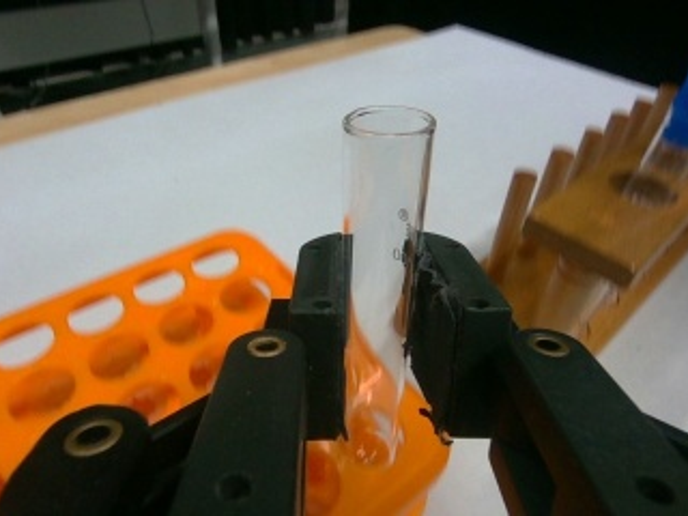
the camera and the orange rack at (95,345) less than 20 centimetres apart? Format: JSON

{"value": true}

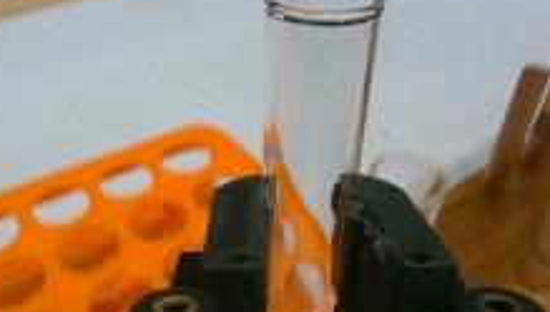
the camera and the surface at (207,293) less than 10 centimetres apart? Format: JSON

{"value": true}

